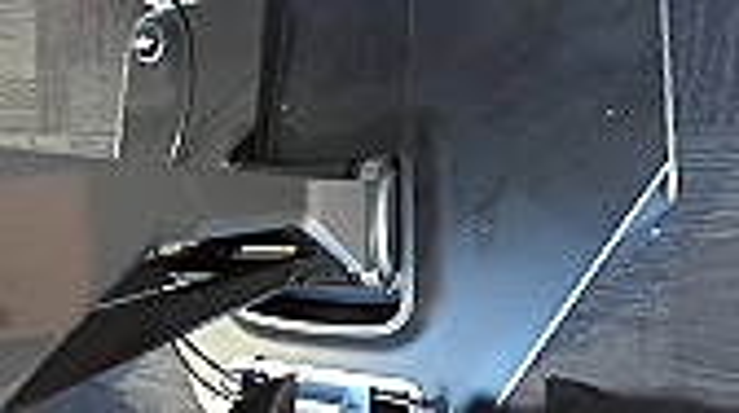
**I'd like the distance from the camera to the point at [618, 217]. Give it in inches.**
13.4

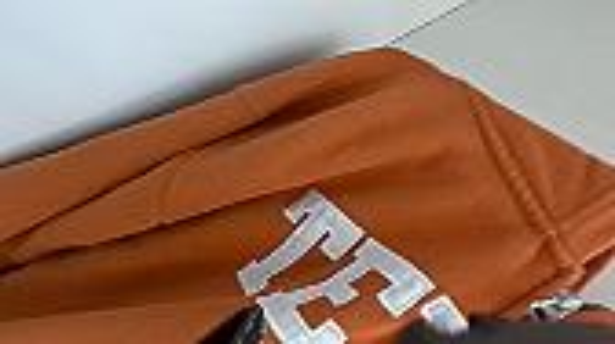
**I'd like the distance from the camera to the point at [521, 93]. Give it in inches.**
11.2

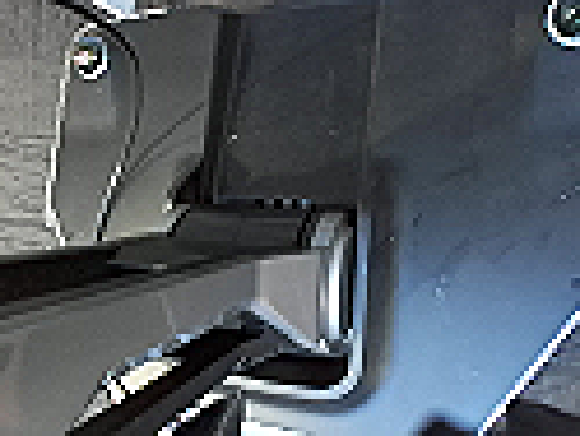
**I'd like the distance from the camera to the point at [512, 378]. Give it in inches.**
13.5

